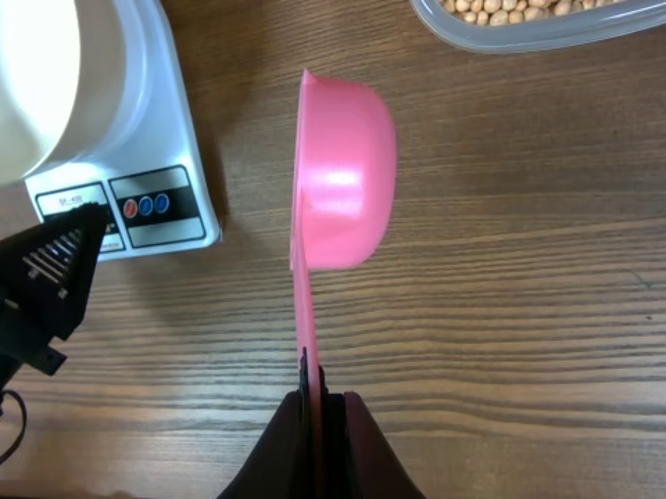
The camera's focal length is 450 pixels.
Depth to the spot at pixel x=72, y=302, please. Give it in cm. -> Its depth is about 27.7 centimeters.
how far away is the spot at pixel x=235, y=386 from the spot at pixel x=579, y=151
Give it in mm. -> 302 millimeters or so.
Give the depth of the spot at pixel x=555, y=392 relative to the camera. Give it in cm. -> Estimated at 30.5 centimeters.
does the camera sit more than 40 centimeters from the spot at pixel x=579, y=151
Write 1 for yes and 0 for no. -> 0
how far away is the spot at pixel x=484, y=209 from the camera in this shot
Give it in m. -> Depth: 0.289 meters.
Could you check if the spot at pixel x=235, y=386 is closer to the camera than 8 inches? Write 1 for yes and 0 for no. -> 0
